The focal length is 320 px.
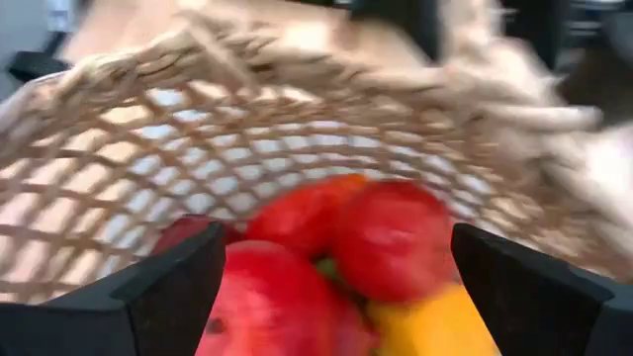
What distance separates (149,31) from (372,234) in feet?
1.19

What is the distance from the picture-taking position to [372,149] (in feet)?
0.75

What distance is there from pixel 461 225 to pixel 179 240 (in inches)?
6.87

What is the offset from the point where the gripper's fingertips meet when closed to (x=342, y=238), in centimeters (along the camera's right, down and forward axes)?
(0.7, 1.7, 8.6)

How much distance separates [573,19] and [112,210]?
30.9 cm

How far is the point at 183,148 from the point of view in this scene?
0.21 meters

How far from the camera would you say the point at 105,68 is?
0.13m

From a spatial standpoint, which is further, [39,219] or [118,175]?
[118,175]

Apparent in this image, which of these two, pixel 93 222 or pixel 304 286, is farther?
pixel 93 222

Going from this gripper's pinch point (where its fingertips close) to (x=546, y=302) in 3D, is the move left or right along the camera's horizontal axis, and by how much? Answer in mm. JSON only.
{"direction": "right", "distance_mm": 40}

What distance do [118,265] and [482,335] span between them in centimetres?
24.7

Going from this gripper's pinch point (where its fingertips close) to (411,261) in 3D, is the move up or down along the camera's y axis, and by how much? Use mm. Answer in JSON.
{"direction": "down", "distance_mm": 27}

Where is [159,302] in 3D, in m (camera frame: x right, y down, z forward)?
(-0.032, 0.026, 0.067)

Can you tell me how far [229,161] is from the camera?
0.24 meters

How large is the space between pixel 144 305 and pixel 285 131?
0.17 metres

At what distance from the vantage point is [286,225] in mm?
217

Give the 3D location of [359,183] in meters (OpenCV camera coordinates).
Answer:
(0.033, 0.003, 0.234)

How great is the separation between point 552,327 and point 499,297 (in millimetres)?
16

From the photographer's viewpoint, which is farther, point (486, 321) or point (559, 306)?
point (486, 321)

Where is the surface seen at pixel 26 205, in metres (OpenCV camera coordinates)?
(-0.136, 0.012, 0.150)

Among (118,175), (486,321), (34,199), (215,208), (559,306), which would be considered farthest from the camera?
(215,208)

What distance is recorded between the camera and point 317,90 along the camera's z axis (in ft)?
0.48

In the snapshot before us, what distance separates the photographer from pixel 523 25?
0.21 meters

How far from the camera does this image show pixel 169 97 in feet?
0.55

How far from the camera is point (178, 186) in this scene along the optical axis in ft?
0.75

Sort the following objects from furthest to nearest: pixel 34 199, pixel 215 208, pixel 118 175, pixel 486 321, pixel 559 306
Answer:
pixel 215 208
pixel 118 175
pixel 34 199
pixel 486 321
pixel 559 306

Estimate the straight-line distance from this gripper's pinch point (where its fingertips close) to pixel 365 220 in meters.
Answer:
0.08
